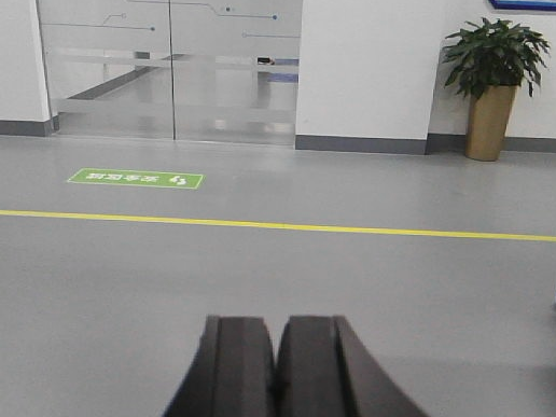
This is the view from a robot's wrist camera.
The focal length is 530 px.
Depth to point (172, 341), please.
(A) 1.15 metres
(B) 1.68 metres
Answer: B
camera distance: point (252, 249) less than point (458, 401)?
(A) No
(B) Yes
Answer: A
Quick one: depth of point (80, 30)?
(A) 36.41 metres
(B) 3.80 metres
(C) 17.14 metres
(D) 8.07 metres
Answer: B
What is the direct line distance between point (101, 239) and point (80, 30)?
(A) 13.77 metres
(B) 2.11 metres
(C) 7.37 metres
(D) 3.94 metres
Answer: B
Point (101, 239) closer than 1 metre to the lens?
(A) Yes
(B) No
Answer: B
